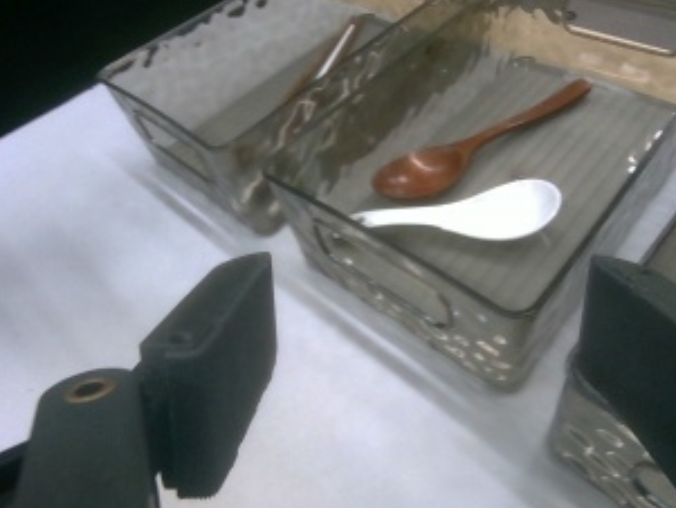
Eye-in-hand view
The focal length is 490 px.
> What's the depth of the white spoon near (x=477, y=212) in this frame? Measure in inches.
11.0 in
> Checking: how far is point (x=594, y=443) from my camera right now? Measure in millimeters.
171 mm
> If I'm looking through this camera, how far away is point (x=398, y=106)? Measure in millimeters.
311 mm
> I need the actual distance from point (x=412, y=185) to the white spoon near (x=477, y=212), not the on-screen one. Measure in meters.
0.045 m
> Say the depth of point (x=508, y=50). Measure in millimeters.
376 mm
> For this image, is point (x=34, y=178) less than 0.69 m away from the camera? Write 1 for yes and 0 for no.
1
